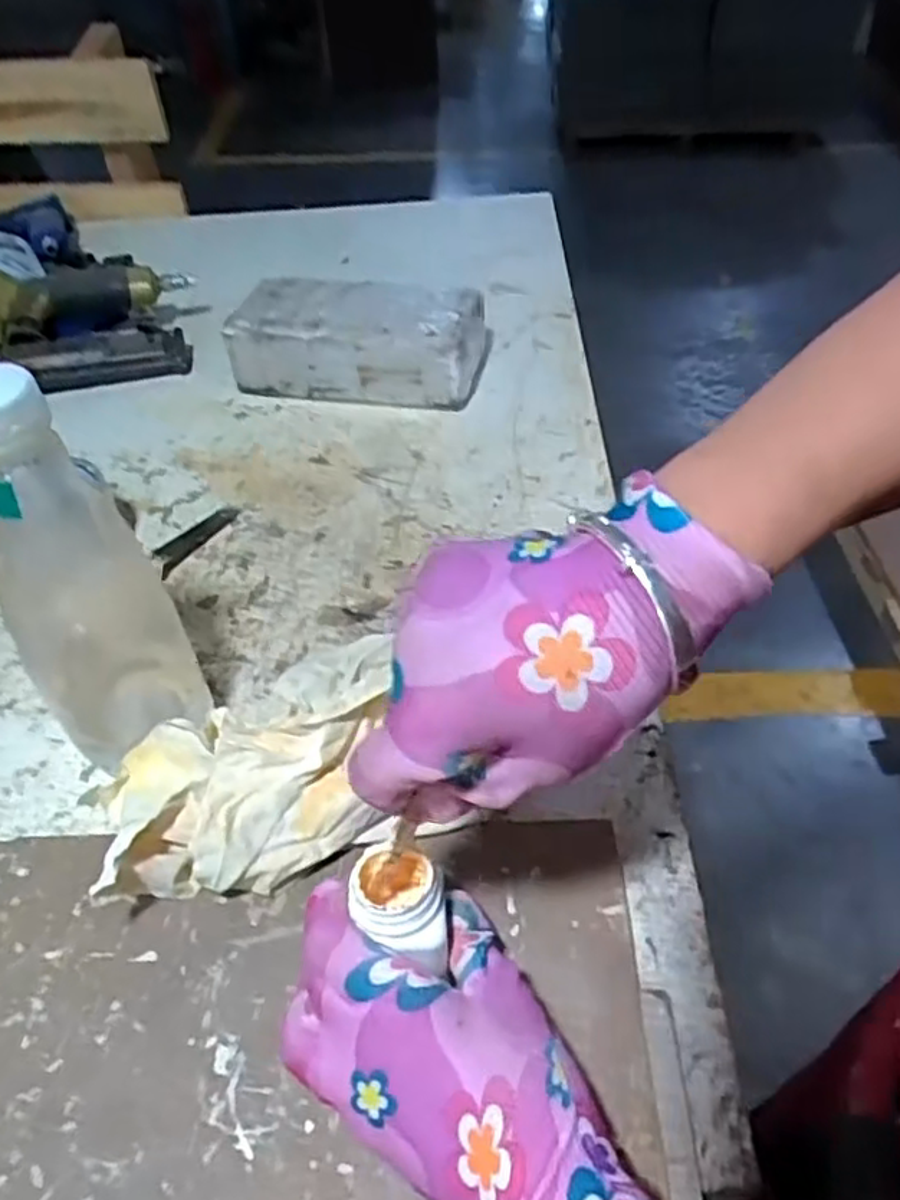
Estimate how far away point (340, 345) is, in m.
0.699
